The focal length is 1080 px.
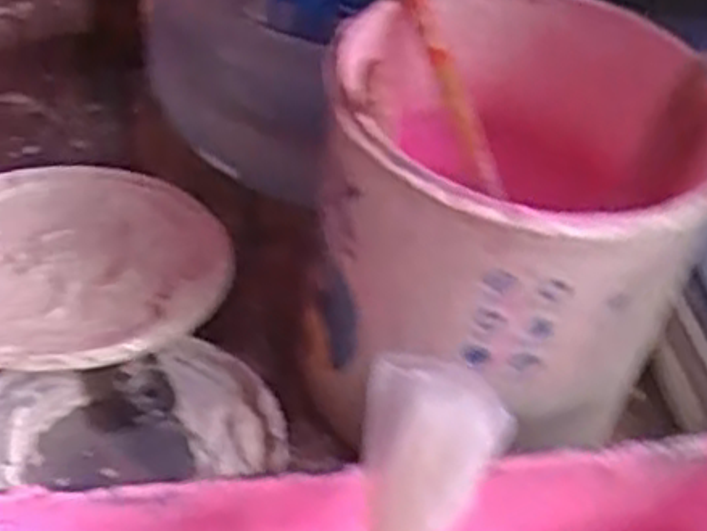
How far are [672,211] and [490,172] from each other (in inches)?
5.45

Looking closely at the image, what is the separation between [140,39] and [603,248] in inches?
17.54

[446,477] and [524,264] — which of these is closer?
[446,477]

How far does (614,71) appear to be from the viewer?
0.525 m

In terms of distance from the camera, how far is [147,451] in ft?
1.709

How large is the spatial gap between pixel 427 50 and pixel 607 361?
16.6 cm

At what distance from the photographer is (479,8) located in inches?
20.53

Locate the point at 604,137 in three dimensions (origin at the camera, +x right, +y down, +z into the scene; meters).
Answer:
(0.122, -0.062, 0.530)

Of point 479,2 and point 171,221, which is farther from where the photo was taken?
point 171,221

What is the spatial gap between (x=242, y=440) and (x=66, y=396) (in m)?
0.089

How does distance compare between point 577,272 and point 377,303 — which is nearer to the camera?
point 577,272

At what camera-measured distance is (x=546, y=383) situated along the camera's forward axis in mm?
470

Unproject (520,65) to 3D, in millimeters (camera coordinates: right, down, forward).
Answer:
(82, -98, 532)

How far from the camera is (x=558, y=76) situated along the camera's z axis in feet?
1.742

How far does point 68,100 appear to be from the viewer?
70.3cm

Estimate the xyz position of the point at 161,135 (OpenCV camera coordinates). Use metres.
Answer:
(-0.125, -0.085, 0.696)

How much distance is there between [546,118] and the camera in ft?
1.768

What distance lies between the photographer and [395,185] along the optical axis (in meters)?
0.433

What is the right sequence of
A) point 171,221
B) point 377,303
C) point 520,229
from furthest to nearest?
point 171,221 > point 377,303 > point 520,229

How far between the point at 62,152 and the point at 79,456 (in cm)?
22.6

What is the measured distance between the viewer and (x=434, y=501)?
0.380 meters

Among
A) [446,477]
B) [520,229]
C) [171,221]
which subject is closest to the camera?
[446,477]
